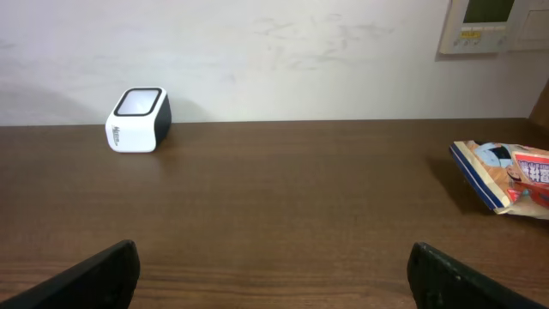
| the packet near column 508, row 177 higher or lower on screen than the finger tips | higher |
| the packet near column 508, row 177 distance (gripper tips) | 0.379 m |
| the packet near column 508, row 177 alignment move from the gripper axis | 0.288 m right; 0.096 m down |
